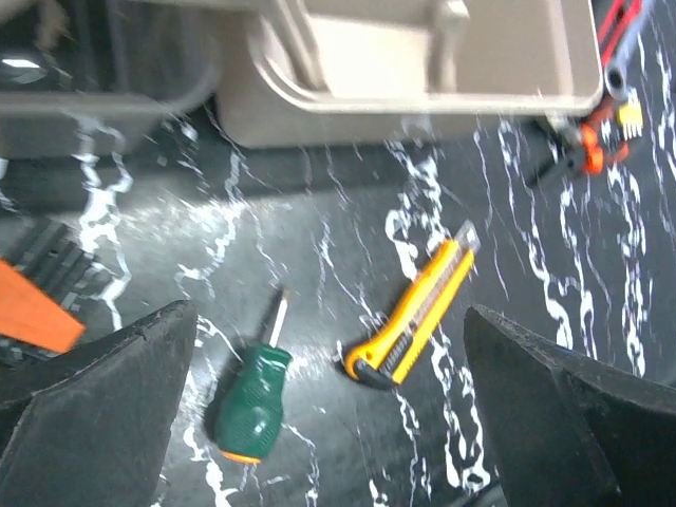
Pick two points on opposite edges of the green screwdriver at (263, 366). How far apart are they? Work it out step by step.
Real size ≈ 9.9 cm
Endpoints: (237, 460), (286, 288)
Size in the image = √((286 − 237)² + (460 − 288)²) = 179 px
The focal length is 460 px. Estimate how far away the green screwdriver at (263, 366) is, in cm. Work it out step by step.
Depth = focal length × real size / size in the image = 460 × 9.9 / 179 = 25.4 cm
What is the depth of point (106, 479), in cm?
9.1
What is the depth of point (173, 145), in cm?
25.6
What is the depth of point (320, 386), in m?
0.288
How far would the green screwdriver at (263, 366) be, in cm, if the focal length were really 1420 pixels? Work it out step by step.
Depth = focal length × real size / size in the image = 1420 × 9.9 / 179 = 78.5 cm
